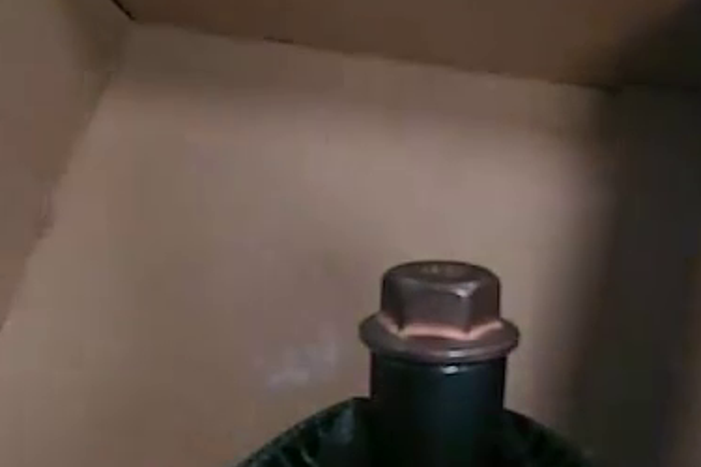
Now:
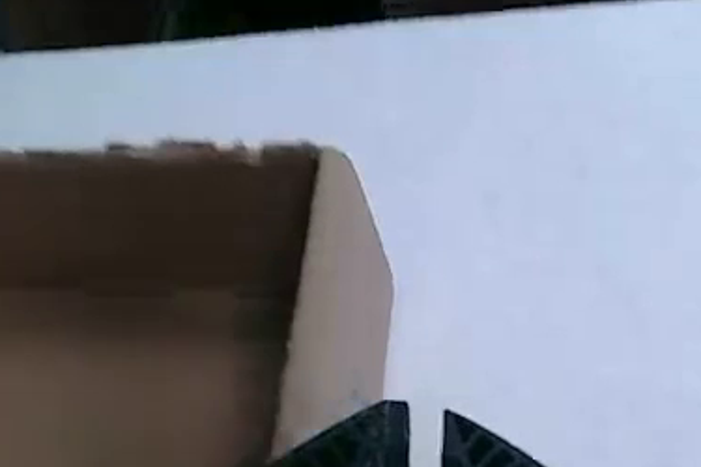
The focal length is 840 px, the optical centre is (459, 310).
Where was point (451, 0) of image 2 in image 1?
out of view
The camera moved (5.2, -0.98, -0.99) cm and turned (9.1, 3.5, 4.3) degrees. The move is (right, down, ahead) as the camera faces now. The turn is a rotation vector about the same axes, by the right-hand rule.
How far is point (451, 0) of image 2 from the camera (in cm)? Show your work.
In image 1: out of view, so can't triangulate
Depth by eye ≈ 103.7 cm
